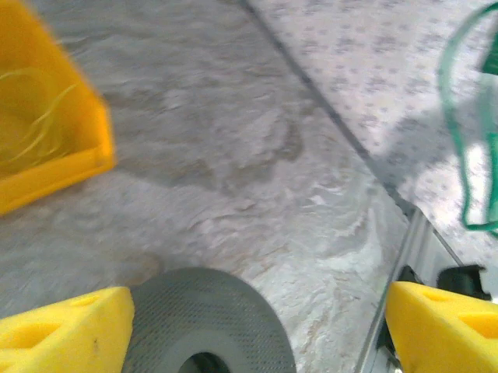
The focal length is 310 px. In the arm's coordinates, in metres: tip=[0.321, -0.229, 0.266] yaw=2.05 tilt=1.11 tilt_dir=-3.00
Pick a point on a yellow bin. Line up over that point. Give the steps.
Yellow bin: pixel (56, 132)
Where the gripper would land: (103, 350)
Error right in the picture ≈ -0.099 m
Error up in the picture ≈ 0.195 m
Picture right, in the arm's axes = (cos(yaw), sin(yaw)) = (cos(2.05), sin(2.05)) = (-0.461, 0.887)
Picture up, in the arm's axes = (-sin(yaw), cos(yaw)) = (-0.887, -0.461)
Move = error right × picture right + error up × picture up = -0.099 × (-0.461, 0.887) + 0.195 × (-0.887, -0.461) = (-0.127, -0.178) m
New position = tip + move = (0.321, -0.229) + (-0.127, -0.178) = (0.194, -0.407) m
Distance to move = √((-0.127)² + (-0.178)²) = 0.219 m
Lined up to begin with (within 0.02 m)? 0.219 ≥ 0.02, so no
